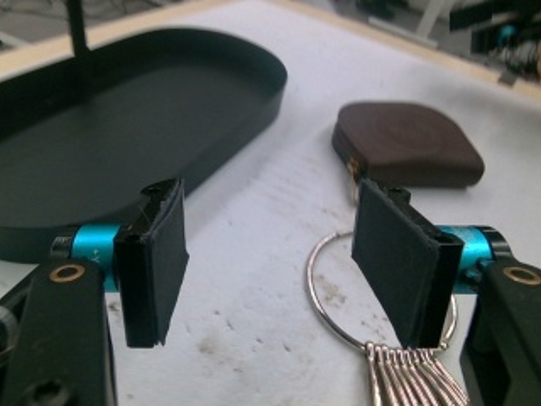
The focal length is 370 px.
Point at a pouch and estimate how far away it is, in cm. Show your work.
Location: (409, 144)
Edge pixels: (333, 144), (472, 144)
Apparent size = 472 − 333 = 139 px
Physical size ≈ 10.8 cm
Depth = focal length × physical size / apparent size = 370 × 10.8 / 139 = 28.7 cm
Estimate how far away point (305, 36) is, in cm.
48.5
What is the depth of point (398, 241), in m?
0.087
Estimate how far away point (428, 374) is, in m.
0.179
